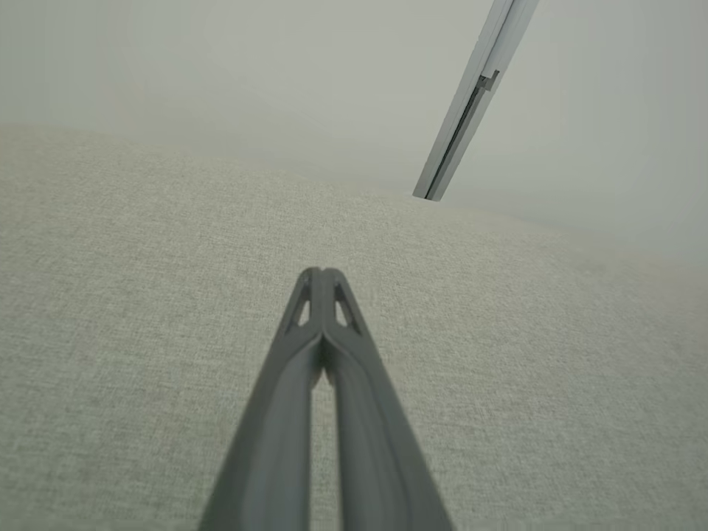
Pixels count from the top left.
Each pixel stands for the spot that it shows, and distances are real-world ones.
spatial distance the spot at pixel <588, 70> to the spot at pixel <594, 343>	58 cm
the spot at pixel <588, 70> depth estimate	63 cm
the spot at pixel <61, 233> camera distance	22 cm
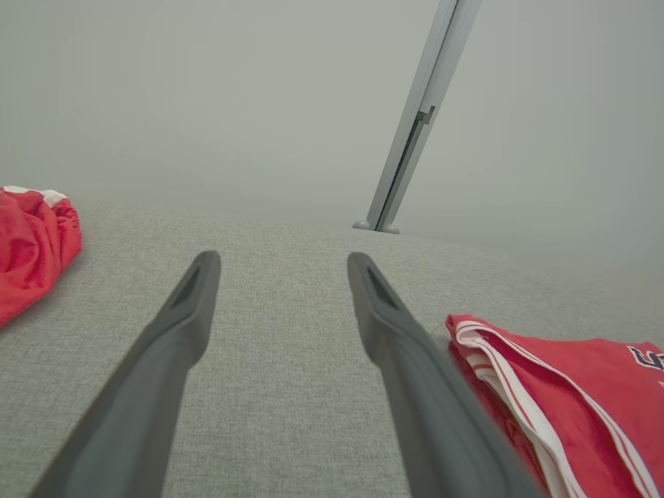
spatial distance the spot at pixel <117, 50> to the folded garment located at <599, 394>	75 cm
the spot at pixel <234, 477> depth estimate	17 cm
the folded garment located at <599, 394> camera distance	24 cm
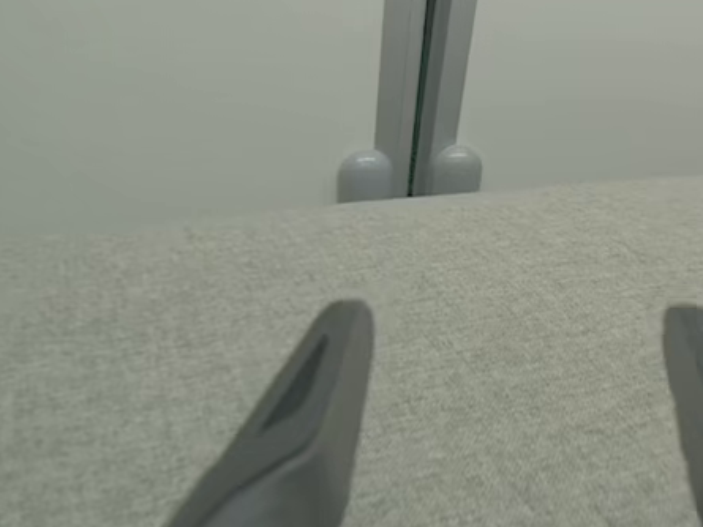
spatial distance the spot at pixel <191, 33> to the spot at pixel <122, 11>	4 cm
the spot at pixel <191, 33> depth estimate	49 cm
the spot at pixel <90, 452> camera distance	17 cm
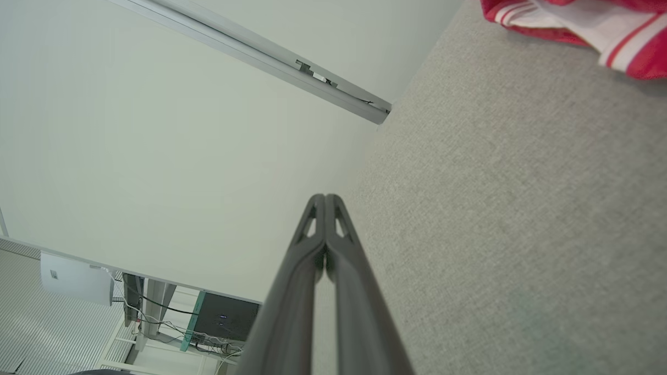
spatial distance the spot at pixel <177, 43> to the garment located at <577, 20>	69 cm
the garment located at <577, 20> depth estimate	14 cm
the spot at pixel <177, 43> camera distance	58 cm
